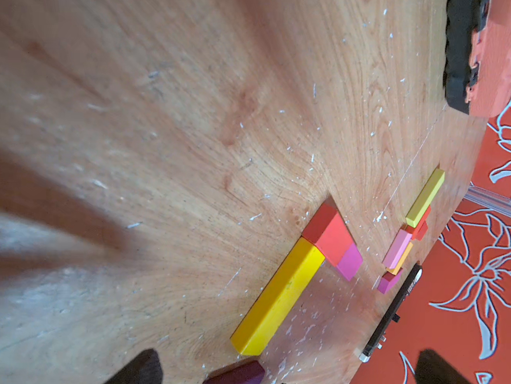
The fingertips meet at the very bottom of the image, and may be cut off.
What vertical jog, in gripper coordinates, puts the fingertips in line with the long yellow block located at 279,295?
Down by 0.049 meters.
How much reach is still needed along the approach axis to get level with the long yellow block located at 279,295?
0.084 meters.
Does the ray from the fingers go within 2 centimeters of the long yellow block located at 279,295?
No.
